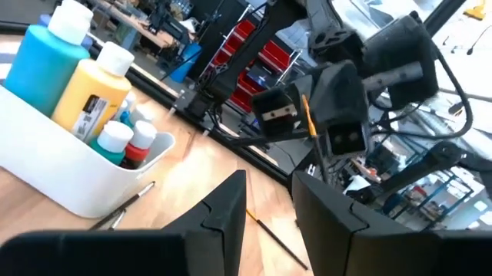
How far ahead of the fingertips is the yellow bottle at column 98, row 88, measured along the gripper's pointing direction?
5.2 inches
how far to strafe and how far to raise or lower to aim at the blue bottle at column 50, row 54
7.4 inches to the left; 2.1 inches up
how far forward along the approach axis is the blue bottle at column 50, row 54 relative to the finger tips
5.3 inches
